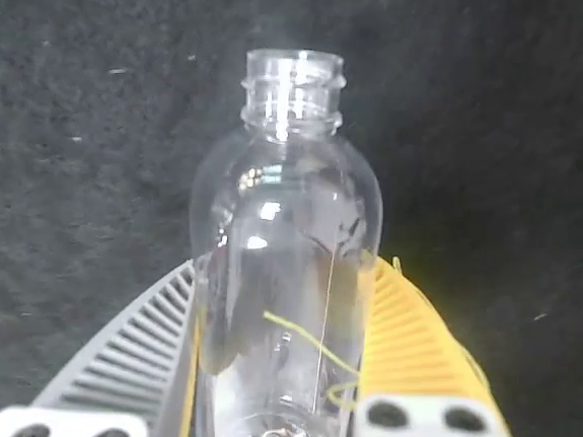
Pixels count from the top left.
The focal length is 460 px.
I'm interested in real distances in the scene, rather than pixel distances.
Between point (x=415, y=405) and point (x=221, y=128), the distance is 3.0 inches.
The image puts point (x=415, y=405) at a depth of 3.1 inches.
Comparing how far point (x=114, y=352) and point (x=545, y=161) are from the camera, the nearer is point (x=114, y=352).
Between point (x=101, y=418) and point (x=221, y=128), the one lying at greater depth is point (x=221, y=128).
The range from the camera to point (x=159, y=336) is 3.8 inches.
